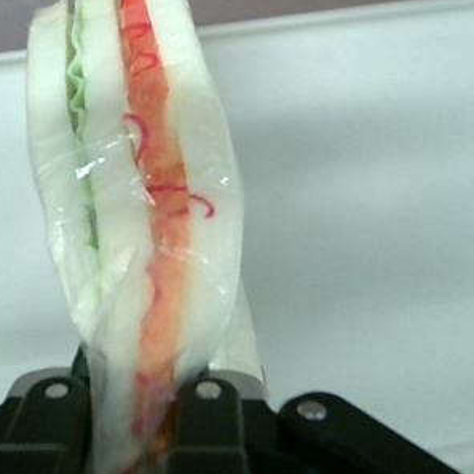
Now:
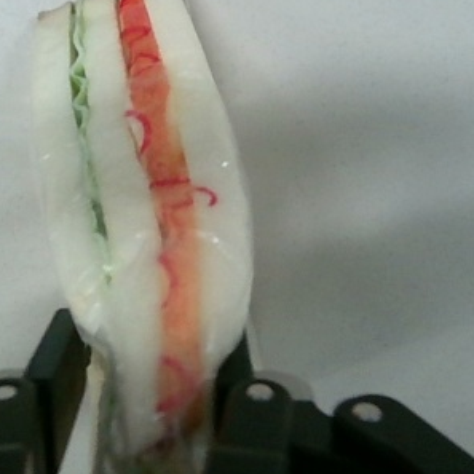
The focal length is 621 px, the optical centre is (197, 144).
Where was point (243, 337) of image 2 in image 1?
on the gripper
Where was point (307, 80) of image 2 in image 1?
[400, 153]
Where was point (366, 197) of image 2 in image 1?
[426, 233]
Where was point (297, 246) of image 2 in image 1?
[377, 261]
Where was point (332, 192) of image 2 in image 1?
[405, 227]
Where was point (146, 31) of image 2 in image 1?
moved
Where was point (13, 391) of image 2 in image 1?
on the gripper
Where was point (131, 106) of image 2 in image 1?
moved
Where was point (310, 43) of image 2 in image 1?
[406, 129]
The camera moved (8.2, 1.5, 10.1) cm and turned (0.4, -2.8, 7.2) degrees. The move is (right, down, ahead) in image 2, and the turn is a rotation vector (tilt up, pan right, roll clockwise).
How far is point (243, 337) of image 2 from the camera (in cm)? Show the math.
In image 1: it moves with the camera, so can't triangulate
Estimated depth: about 14.0 cm
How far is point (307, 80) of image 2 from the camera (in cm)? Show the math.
In image 1: (400, 153)
Lens distortion: small
With the camera's turn undone = (400, 153) rotated by (-0.4, 2.8, -7.2) degrees = (434, 130)
Shift in x = 434 - 307 = 127 px
Pixels from centre = 434 - 197 = 237 px
Depth = (focal length * move right - pixels from centre * move ahead) / shift = (621 * 8.2 - 237 * 10.1) / 127 = (5092.2 - 2393.7) / 127 = 2698.5 / 127 = 21.2 cm
